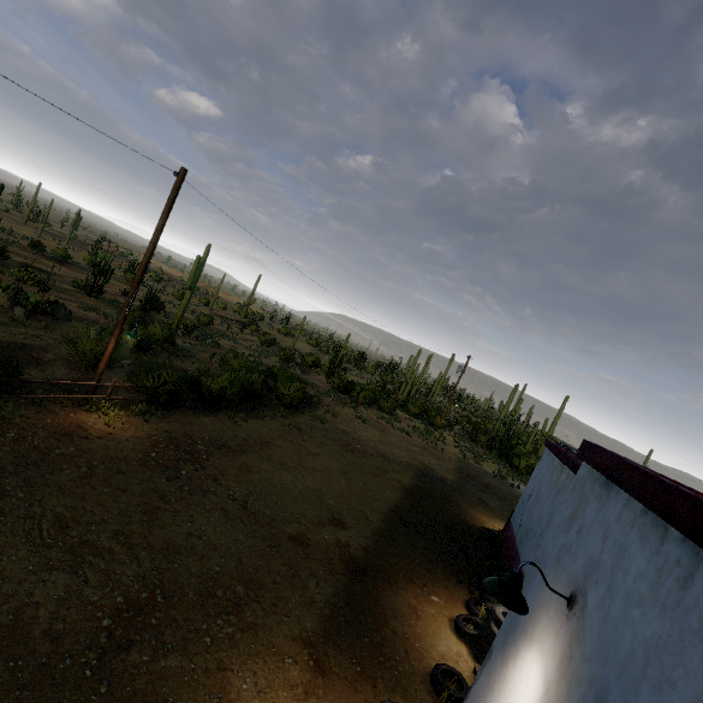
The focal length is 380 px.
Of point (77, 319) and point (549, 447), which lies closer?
point (549, 447)

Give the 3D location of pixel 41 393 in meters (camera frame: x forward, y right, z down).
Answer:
(10.97, -9.06, 1.24)

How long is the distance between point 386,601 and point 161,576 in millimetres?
4750

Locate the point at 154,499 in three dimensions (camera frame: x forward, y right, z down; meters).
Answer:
(8.31, -4.30, 3.22)

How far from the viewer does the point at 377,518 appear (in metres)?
12.2

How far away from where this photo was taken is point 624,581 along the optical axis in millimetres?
3166

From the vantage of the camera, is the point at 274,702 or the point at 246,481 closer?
the point at 274,702

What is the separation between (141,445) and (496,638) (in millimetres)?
9217

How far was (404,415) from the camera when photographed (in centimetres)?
3773

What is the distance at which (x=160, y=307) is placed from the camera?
125ft

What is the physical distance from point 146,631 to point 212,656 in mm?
1010

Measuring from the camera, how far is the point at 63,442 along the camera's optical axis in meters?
9.04

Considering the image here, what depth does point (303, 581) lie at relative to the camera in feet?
26.0

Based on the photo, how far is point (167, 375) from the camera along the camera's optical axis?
44.8 ft

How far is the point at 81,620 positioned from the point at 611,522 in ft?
21.8

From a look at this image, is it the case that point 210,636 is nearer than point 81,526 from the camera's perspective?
Yes

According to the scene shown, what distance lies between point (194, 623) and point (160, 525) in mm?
2284

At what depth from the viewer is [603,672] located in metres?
2.90

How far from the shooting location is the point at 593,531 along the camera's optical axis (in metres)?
4.08

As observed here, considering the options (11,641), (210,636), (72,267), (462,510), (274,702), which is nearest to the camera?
(11,641)

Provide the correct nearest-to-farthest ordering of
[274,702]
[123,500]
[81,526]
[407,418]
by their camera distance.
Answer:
[274,702] → [81,526] → [123,500] → [407,418]

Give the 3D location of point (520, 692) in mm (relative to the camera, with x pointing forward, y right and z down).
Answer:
(3999, 1694, 3432)

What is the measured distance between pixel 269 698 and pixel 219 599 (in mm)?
1711
